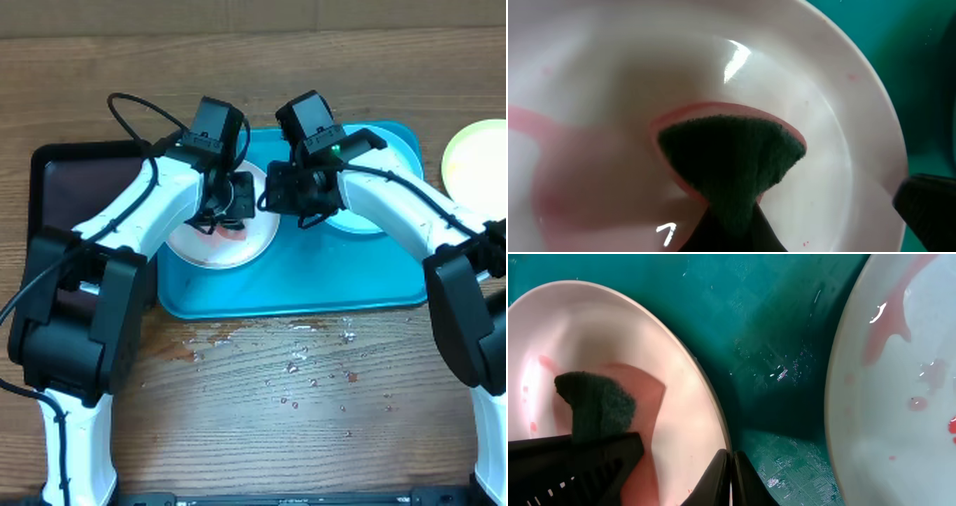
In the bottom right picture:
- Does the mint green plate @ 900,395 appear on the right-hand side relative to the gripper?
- Yes
